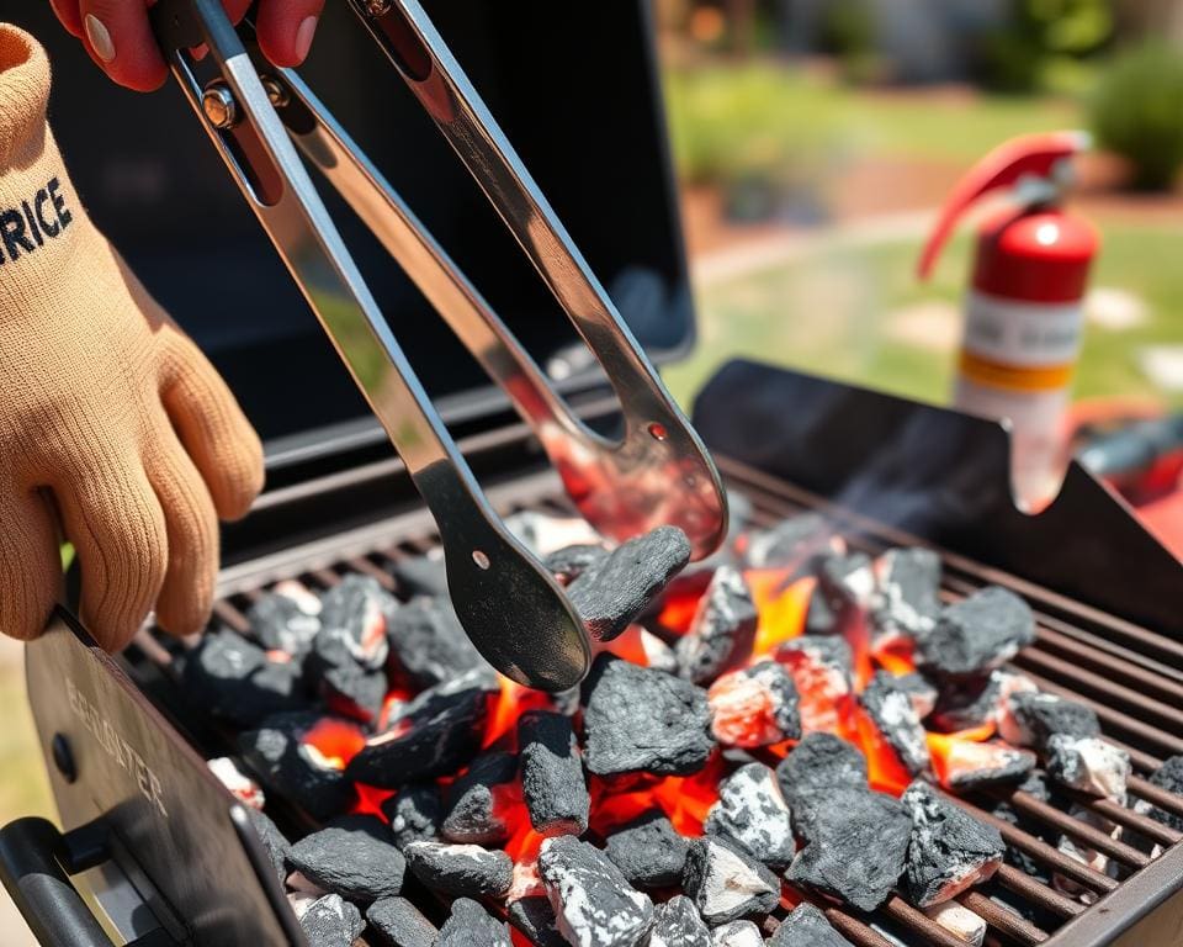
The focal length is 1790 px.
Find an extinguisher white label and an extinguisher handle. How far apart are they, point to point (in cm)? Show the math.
Extinguisher white label: pixel (1022, 331), depth ≈ 169.3 cm
Extinguisher handle: pixel (998, 178), depth ≈ 170.7 cm
Gap in the image plane ≈ 14.8 cm
Depth gap = 170.7 − 169.3 = 1.4 cm
Total distance = √(gap in the image plane² + depth gap²) = √(14.8² + 1.4²) = 14.9 cm
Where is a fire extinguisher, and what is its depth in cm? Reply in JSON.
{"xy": [1022, 299], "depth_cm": 169.0}
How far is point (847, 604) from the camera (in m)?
1.441
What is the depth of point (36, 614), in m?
1.219
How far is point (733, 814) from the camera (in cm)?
125.1
